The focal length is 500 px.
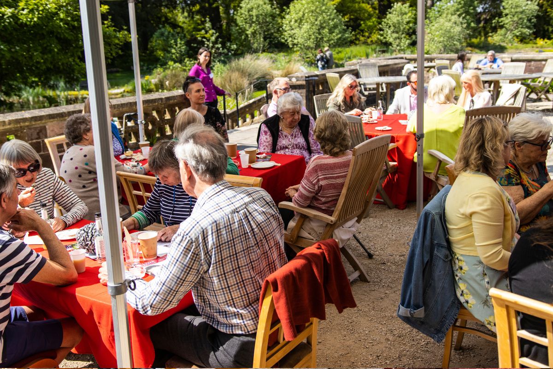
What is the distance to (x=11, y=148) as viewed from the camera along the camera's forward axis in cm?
282

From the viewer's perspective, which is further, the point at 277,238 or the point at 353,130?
the point at 353,130

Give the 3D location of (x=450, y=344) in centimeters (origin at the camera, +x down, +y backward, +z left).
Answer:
(79, -244, -85)

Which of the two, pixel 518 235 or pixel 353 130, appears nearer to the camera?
pixel 518 235

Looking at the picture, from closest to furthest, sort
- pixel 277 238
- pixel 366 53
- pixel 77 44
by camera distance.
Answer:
pixel 277 238
pixel 77 44
pixel 366 53

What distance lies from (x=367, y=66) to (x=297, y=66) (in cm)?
378

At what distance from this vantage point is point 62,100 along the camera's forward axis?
1262 centimetres

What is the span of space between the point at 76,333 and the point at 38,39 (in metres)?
13.3

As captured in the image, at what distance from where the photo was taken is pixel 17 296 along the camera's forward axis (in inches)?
92.5

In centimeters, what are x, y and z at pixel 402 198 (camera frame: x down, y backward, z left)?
(14, -520, -132)

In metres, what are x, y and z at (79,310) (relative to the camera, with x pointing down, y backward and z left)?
(0.52, -2.07, 0.82)

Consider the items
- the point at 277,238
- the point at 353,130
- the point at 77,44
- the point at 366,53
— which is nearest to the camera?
the point at 277,238

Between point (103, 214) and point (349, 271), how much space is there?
249cm

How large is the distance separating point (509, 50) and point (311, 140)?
22.1 meters

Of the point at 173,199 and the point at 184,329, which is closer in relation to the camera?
the point at 184,329

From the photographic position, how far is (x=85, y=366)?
108 inches

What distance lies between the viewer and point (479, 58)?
647 inches

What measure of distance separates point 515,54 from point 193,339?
15.1 metres

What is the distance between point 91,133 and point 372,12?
2757cm

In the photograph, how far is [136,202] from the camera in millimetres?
3410

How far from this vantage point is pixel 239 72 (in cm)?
1504

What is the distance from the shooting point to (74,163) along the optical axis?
3625 millimetres

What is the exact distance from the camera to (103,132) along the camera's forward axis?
66.1 inches
